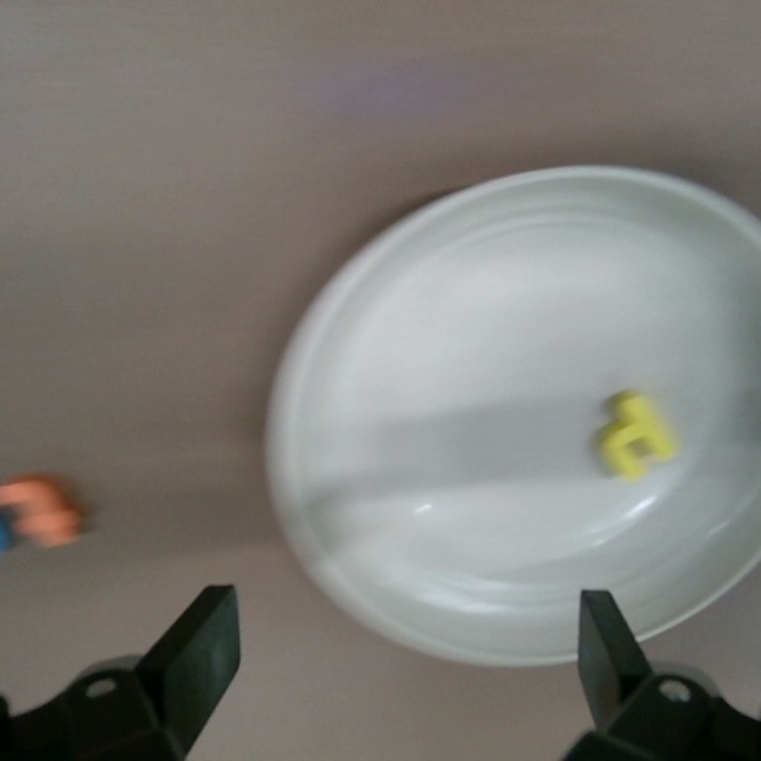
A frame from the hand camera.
**Question:** How far off are the gripper fingertips from the beige plate @ (419, 476)? Tell me briefly.
**Answer:** The separation between the fingertips and the beige plate @ (419, 476) measures 81 mm.

